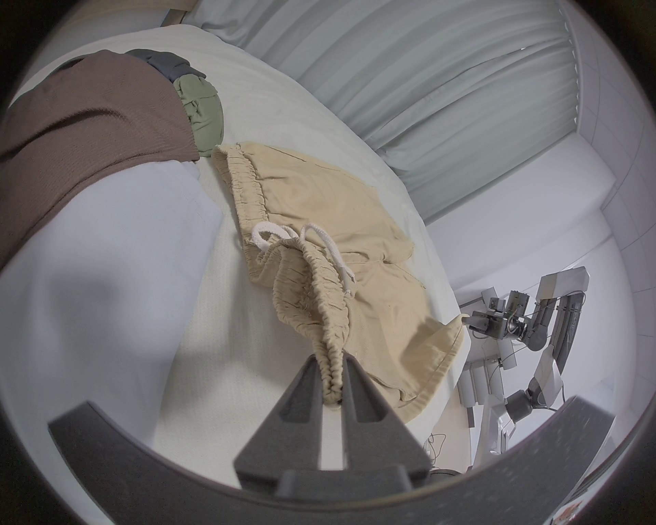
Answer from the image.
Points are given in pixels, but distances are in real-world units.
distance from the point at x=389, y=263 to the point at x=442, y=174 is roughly 1684 mm
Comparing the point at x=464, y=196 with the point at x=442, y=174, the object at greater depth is the point at x=464, y=196.
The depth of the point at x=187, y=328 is 94 mm.
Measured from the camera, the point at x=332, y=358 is 76 mm away.
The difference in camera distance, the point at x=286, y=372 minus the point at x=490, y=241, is -1416 mm.
